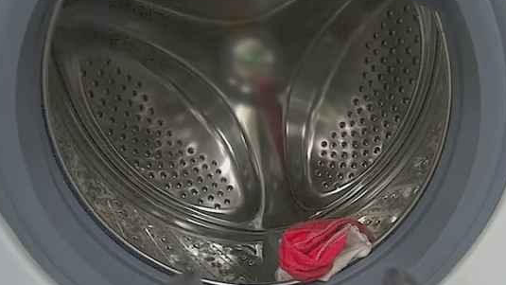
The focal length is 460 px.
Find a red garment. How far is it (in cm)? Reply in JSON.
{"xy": [313, 240], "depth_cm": 37.9}
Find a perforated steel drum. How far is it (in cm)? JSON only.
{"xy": [246, 96], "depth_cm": 59.6}
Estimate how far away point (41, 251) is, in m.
0.286
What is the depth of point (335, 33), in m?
0.552
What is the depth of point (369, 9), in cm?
54.2
